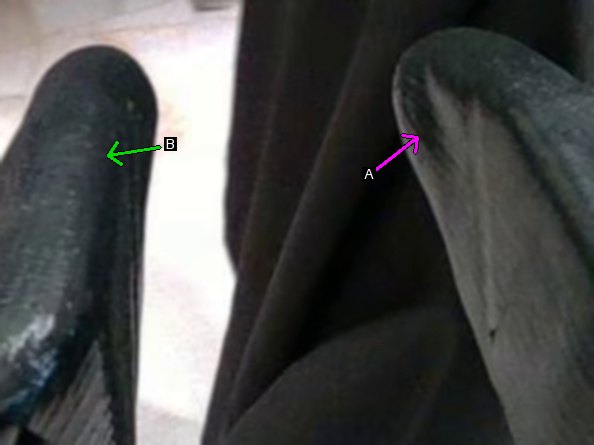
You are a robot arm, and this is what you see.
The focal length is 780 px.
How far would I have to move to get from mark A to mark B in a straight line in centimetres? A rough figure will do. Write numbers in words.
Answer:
Four centimetres.
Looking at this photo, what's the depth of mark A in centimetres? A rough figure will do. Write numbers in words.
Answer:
Ten centimetres.
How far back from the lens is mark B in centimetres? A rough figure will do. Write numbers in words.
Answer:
Seven centimetres.
